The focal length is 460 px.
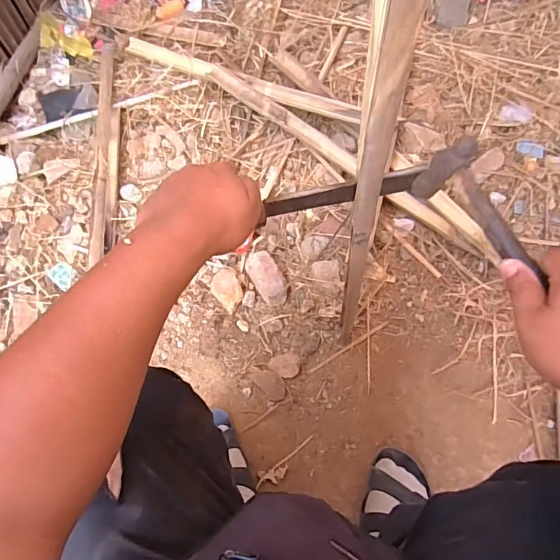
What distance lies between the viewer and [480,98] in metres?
1.065

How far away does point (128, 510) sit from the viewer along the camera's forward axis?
1.280 feet

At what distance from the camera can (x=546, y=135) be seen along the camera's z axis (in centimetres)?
106.9

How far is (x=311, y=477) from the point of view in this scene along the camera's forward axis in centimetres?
80.3

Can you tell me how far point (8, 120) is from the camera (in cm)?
117.3

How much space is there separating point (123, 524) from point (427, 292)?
0.702m

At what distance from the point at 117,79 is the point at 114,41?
0.159 m

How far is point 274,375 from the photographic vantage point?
855 millimetres

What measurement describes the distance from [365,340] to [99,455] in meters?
0.673

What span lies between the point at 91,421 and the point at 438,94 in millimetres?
1083

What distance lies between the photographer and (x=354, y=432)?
827mm

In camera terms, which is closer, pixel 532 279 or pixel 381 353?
pixel 532 279

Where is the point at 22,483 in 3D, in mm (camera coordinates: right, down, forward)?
(-138, 109, 239)

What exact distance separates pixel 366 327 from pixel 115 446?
2.179 feet

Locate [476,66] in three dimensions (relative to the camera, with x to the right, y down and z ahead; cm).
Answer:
(46.1, -50.1, 108.6)

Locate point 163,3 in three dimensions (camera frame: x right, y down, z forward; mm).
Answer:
(-343, -809, 1322)

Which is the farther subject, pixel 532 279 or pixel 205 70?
pixel 205 70

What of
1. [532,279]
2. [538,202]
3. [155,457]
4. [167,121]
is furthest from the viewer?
[167,121]

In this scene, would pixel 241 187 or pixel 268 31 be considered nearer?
pixel 241 187

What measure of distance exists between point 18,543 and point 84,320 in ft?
0.411

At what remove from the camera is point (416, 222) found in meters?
0.970

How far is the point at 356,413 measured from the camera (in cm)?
83.8

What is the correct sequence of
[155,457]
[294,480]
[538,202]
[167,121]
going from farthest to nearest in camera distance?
[167,121] → [538,202] → [294,480] → [155,457]
